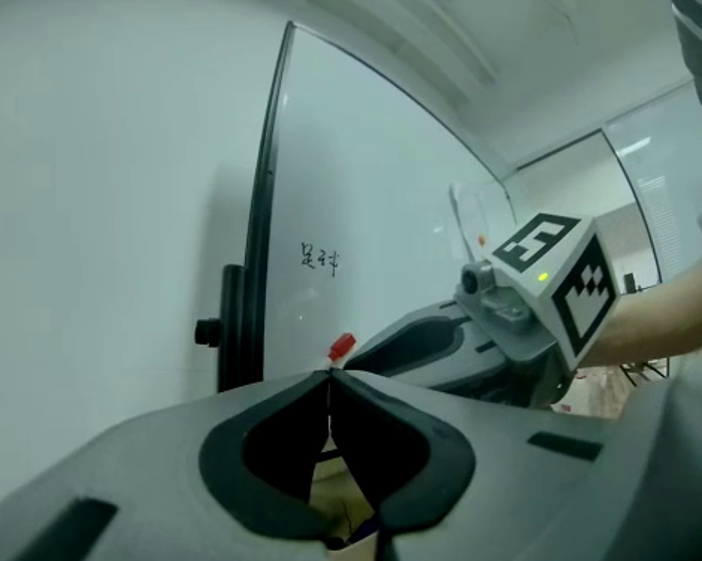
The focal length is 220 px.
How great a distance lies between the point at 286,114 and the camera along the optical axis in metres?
0.250

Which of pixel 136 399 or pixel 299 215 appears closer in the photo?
pixel 299 215

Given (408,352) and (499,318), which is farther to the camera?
(408,352)

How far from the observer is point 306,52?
0.305 m

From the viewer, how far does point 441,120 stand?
63.8 centimetres

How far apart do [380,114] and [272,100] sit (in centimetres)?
25.0

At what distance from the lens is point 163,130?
1.309ft

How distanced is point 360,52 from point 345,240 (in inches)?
70.92

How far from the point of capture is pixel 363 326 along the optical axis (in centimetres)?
26.7

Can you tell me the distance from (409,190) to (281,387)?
1.294ft

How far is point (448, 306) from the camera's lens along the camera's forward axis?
0.191 m

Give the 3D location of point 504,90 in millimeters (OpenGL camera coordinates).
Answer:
(1685, 1915, -1689)

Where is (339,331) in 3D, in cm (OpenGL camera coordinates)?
(-1.2, -5.6, -24.5)

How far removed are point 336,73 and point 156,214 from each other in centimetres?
49.9

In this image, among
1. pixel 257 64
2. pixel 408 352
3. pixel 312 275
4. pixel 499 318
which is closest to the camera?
pixel 499 318

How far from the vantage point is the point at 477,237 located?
0.543 m

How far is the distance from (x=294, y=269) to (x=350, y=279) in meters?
0.072

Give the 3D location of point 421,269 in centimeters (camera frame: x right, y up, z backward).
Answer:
(11.6, 1.7, -36.5)

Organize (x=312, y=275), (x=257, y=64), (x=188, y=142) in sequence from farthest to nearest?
(x=257, y=64) > (x=188, y=142) > (x=312, y=275)

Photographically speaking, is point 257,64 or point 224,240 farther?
point 257,64

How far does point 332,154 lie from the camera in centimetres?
28.8

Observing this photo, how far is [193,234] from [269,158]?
34.2cm

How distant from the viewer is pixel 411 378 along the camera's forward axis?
13.7 cm
